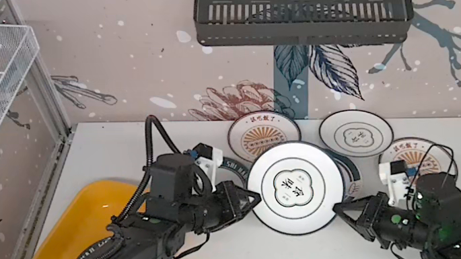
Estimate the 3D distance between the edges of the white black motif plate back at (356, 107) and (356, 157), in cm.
14.9
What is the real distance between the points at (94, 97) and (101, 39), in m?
0.178
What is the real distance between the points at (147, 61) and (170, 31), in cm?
9.7
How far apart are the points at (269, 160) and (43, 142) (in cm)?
64.6
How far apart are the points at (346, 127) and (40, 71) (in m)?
0.735
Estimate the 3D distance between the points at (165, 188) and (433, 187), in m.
0.389
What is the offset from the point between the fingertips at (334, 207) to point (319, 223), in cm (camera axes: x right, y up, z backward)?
-2.9, -2.8, 0.9
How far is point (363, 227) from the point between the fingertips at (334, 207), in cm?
9.7
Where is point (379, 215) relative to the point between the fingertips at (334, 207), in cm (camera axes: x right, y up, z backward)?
6.0, -0.6, 8.7
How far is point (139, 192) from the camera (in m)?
0.718
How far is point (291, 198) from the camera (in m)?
0.886
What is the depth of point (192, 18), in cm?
87.4
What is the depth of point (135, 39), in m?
1.088
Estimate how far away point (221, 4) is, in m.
0.953
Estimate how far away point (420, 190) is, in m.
0.713
